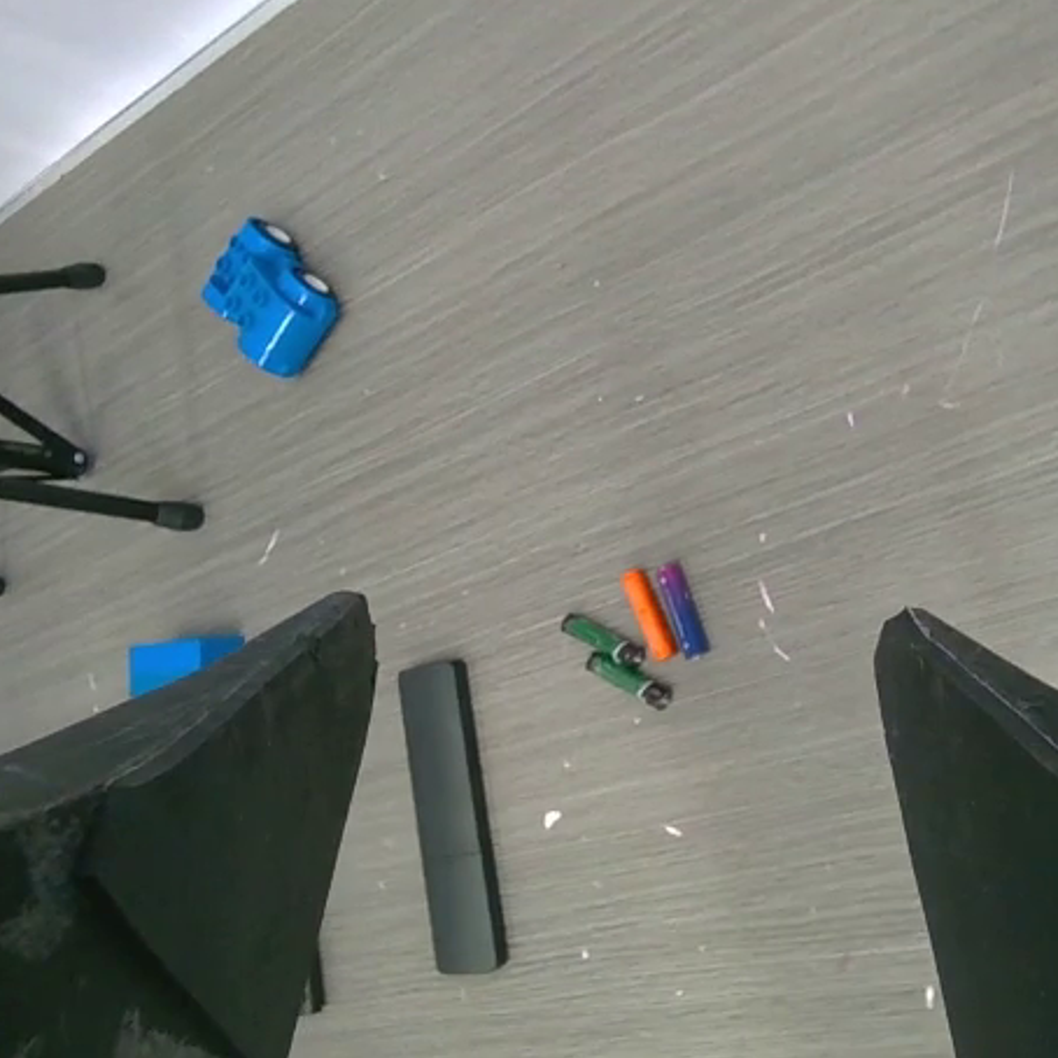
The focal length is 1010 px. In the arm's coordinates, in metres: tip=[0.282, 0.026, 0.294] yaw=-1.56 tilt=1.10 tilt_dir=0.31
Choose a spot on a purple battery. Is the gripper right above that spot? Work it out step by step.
Purple battery: pixel (676, 595)
Going straight down, the gripper lands at: (1002, 639)
Offset right in the picture ≈ -0.139 m
Offset up in the picture ≈ 0.020 m
Picture right, in the arm's axes = (cos(yaw), sin(yaw)) = (cos(-1.56), sin(-1.56)) = (0.011, -1.000)
Picture up, in the arm's axes = (-sin(yaw), cos(yaw)) = (1.000, 0.011)
Move = offset right × picture right + offset up × picture up = -0.139 × (0.011, -1.000) + 0.020 × (1.000, 0.011) = (0.018, 0.139) m
New position = tip + move = (0.282, 0.026) + (0.018, 0.139) = (0.300, 0.165) m
Distance to move = √(0.018² + 0.139²) = 0.140 m
Lined up (within 0.02 m)? 0.140 ≥ 0.02, so no
